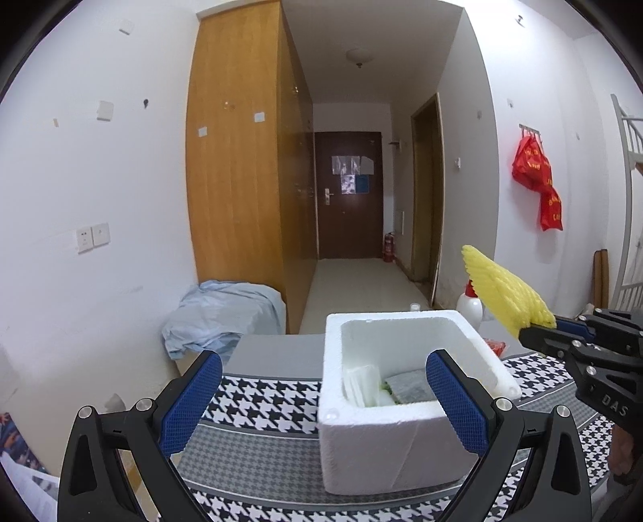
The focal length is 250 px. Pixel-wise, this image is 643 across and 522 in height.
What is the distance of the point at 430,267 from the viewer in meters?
2.643

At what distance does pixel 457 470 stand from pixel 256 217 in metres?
1.374

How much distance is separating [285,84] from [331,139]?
229.0 cm

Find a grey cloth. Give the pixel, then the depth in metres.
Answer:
(408, 386), 0.282 metres

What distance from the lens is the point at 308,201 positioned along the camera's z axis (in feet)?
9.045

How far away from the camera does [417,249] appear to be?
2.754m

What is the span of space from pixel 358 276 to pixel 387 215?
4.081 ft

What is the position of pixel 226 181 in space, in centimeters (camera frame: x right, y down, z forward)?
(-55.3, -55.8, 125.4)

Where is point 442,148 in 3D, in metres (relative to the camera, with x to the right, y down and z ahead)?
(1.022, -1.119, 1.729)

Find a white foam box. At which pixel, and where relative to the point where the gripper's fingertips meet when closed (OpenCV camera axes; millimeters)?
(406,438), offset (65, 88, 24)

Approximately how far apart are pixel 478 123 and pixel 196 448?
1930 mm

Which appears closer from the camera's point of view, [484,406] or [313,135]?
[484,406]

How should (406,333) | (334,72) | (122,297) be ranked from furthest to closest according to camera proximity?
(334,72) → (122,297) → (406,333)

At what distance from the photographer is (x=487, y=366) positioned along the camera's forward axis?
19.0 centimetres

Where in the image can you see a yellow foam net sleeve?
(504, 292)

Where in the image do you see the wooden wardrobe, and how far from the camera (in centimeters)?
(241, 180), 125.2 centimeters

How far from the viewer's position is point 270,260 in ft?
4.612

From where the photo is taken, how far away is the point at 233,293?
1340 mm

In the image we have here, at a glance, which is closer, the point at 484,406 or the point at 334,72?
the point at 484,406

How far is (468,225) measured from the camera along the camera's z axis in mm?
1504

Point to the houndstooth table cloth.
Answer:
[261,398]

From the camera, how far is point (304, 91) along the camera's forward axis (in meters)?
2.193
